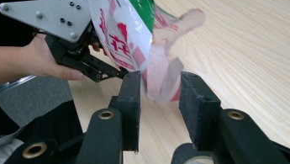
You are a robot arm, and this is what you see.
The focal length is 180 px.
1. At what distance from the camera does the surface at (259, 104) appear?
28.0 cm
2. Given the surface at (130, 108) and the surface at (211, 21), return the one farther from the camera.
the surface at (211, 21)
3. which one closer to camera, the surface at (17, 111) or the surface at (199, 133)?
the surface at (199, 133)
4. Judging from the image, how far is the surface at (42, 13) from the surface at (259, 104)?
31.0 cm
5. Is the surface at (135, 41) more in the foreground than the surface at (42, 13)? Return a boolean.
true
